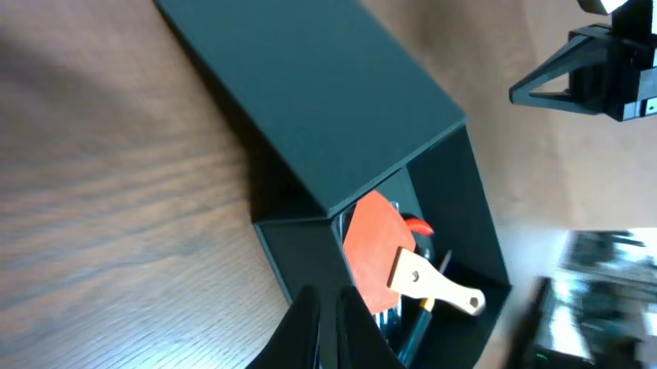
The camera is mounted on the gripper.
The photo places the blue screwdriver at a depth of 27.9 cm.
